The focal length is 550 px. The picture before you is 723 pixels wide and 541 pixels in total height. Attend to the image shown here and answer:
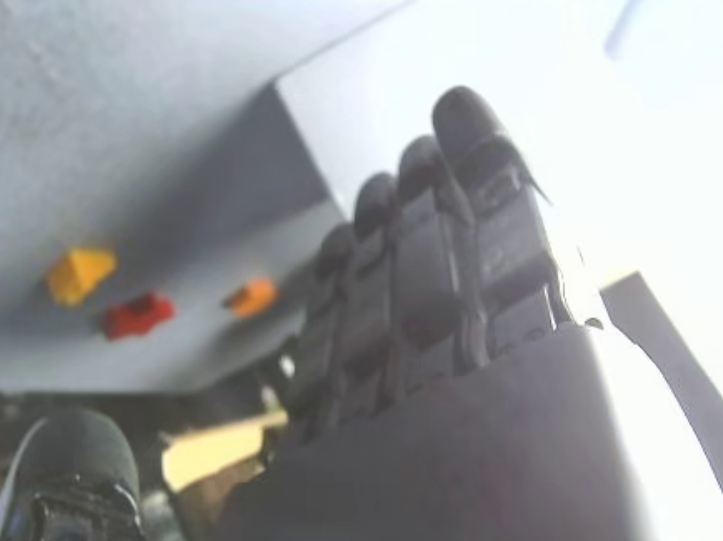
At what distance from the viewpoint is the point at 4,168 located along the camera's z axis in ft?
0.823

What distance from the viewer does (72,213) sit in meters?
0.307

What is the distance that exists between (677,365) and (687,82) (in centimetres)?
31.4

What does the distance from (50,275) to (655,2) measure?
43.9 centimetres

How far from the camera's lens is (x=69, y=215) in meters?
0.307

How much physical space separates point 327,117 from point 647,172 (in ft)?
0.486

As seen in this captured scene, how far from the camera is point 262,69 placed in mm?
280

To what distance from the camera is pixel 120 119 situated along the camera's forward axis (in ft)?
0.858

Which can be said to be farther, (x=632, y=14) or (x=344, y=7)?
(x=632, y=14)

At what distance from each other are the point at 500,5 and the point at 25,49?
211 mm

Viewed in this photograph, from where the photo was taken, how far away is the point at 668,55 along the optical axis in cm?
40.8

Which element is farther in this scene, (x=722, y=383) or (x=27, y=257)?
(x=722, y=383)

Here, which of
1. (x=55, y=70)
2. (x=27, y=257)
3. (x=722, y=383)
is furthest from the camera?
(x=722, y=383)

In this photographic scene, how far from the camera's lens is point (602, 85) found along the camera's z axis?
266 mm

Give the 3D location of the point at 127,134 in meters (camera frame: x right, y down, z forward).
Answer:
(-0.116, -0.067, 0.272)

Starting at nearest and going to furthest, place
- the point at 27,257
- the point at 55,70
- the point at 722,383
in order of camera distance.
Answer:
the point at 55,70 < the point at 27,257 < the point at 722,383

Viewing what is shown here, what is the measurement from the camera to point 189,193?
34.6cm

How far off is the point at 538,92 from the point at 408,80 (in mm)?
61

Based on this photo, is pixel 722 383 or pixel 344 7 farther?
pixel 722 383

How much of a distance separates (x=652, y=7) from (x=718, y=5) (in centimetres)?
4.9

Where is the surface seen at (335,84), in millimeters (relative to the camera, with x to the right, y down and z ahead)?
(-13, -92, 283)

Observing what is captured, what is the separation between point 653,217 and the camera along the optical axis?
0.811ft

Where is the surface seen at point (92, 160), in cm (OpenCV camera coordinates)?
(-13.5, -5.5, 27.5)
